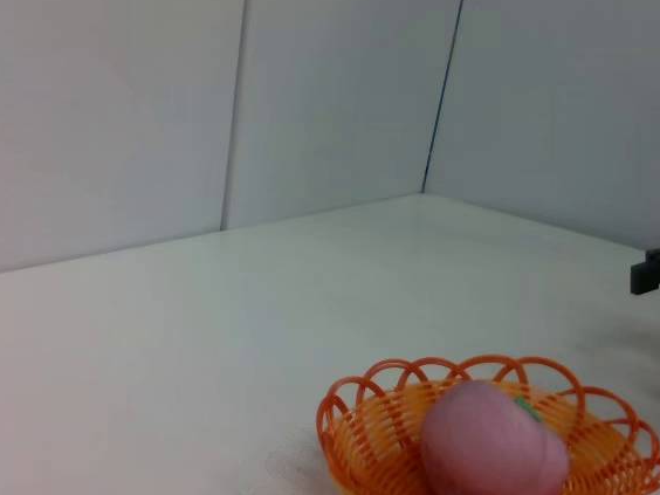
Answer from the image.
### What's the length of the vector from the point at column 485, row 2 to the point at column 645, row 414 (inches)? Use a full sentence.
The distance separating the point at column 485, row 2 and the point at column 645, row 414 is roughly 25.0 inches.

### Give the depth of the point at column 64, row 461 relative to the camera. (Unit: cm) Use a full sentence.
The z-distance from the camera to the point at column 64, row 461 is 36.0 centimetres.

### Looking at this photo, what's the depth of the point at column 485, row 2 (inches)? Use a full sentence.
The point at column 485, row 2 appears at a camera distance of 37.8 inches.

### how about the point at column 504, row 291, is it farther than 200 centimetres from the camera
No

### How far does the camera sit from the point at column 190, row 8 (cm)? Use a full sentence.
The point at column 190, row 8 has a depth from the camera of 60.0 centimetres.

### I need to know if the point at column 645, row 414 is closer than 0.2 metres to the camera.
No

